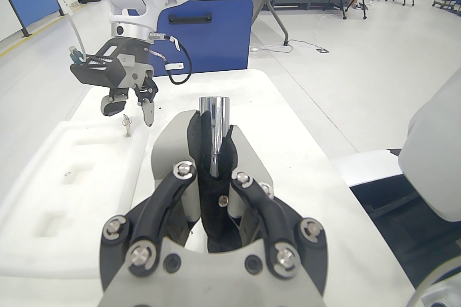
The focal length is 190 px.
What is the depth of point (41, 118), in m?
1.498
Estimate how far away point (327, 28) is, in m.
2.945
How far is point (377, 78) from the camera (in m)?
1.857
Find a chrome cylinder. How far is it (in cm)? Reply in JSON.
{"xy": [215, 125], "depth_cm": 12.5}
